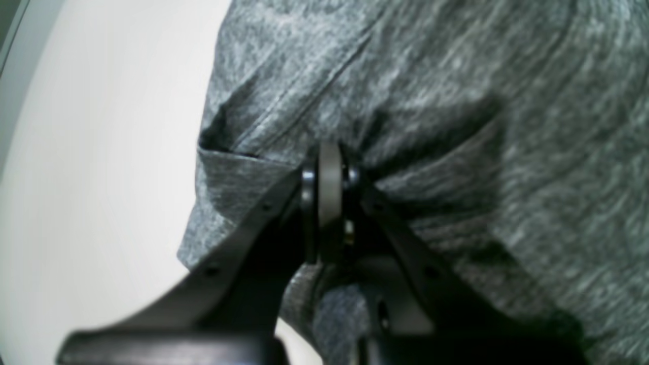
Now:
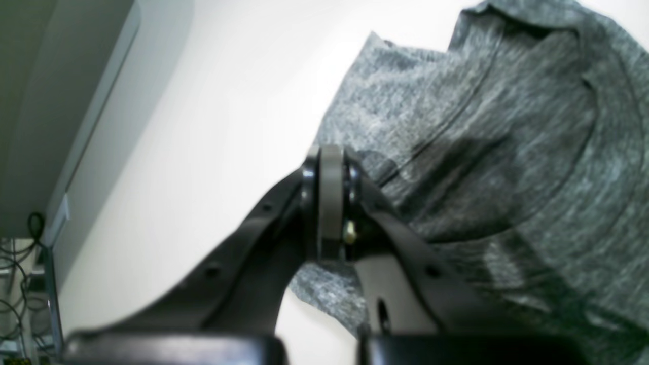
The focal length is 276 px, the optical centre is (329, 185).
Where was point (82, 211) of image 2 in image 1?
out of view
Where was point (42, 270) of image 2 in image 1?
out of view
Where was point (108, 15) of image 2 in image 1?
out of view
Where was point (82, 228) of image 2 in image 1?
out of view
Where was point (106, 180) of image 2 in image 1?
out of view
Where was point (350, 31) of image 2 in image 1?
out of view
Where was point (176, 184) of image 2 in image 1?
out of view
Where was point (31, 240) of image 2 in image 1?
out of view
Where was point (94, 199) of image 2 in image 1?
out of view
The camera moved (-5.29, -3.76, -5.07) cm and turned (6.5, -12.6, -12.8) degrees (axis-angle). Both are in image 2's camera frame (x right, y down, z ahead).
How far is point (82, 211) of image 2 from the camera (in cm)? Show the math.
Same point in image 1: out of view, so can't triangulate
Depth ≈ 51.7 cm
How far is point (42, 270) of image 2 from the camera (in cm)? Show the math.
Same point in image 1: out of view, so can't triangulate
Depth ≈ 57.4 cm
